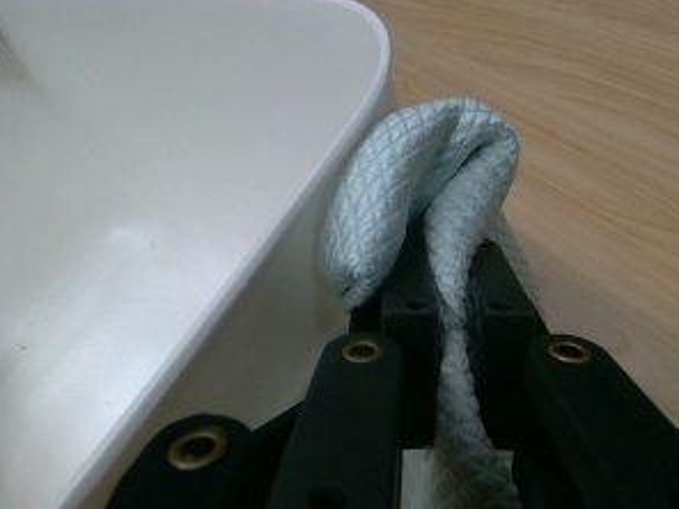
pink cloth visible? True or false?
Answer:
False
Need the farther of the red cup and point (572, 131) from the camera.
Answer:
No red cup in view, so I can't say.
Is the pale quilted cloth out past 20 centimeters from the camera? True or false?
Answer:
False
Checking: how far is point (402, 88) from my camera right now (cm)?
Answer:
34 centimeters
Estimate how far from the lens point (622, 436) is. (Unit: cm)
Answer:
5 centimeters
